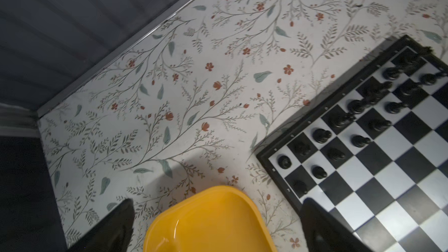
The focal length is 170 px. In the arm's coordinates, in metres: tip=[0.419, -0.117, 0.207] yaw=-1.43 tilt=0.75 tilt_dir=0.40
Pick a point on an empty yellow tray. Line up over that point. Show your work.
Empty yellow tray: at (211, 229)
Where the gripper would land: (243, 175)
Offset right in the image ≈ -0.053 m
Offset up in the image ≈ -0.076 m
Image right, in the arm's axes = (cos(yaw), sin(yaw)) = (cos(-1.43), sin(-1.43)) = (0.140, -0.990)
Image up, in the arm's axes = (-sin(yaw), cos(yaw)) = (0.990, 0.140)
Move = offset right × image right + offset up × image up = -0.053 × (0.140, -0.990) + (-0.076) × (0.990, 0.140) = (-0.083, 0.042) m
Target = tip + move = (0.419, -0.117) + (-0.083, 0.042) = (0.336, -0.075) m
Distance to move = √((-0.083)² + 0.042²) = 0.093 m
Lined up before the move (within 0.02 m)? 0.093 ≥ 0.02, so no
